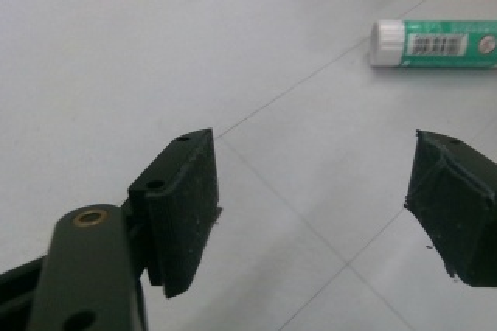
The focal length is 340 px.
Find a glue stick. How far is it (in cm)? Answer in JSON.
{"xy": [480, 44], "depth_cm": 18.3}
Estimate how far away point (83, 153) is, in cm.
17.2
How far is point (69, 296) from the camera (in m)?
0.055
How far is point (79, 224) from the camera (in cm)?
7.2
